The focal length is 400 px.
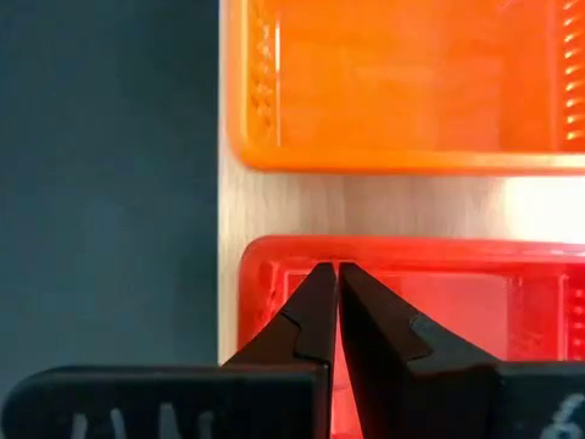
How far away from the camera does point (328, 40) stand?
0.180 m

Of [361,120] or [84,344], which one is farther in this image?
[84,344]

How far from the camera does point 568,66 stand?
0.573 feet

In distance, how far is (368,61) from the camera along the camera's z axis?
0.593ft

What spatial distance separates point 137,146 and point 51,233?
6.1 centimetres

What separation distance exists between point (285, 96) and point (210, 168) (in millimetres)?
61

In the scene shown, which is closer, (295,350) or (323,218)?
(295,350)

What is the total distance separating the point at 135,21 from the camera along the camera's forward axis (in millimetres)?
213

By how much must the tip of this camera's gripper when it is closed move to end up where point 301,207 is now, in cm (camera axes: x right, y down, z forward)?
(-1.1, -2.3, 6.5)

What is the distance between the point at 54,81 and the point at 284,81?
0.123 metres

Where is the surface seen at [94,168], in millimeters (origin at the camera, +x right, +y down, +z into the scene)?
(-102, -26, 209)

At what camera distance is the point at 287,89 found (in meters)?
0.178

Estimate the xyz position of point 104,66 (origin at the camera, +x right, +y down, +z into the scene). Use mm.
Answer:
(-98, -80, 211)

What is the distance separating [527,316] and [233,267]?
0.127m

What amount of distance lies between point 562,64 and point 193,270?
0.674 ft

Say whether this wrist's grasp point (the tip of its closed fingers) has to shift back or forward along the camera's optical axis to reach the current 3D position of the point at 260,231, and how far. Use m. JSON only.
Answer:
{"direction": "forward", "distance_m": 0.065}

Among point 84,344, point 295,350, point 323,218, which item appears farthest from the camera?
point 84,344

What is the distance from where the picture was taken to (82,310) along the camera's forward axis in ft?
0.675

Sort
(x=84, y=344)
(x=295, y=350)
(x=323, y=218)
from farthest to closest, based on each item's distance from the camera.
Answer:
1. (x=84, y=344)
2. (x=323, y=218)
3. (x=295, y=350)

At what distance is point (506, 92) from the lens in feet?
0.600

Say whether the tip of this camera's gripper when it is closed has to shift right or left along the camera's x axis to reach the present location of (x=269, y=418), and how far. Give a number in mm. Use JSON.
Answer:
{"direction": "left", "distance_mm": 17}

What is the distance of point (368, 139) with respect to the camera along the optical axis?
0.585 feet

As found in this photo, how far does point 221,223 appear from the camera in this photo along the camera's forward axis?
174 mm

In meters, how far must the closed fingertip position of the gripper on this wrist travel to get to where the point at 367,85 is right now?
0.108

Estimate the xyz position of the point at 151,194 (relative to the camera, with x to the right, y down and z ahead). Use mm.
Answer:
(-73, -13, 211)

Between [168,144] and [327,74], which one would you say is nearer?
[327,74]

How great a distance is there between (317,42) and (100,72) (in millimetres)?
116
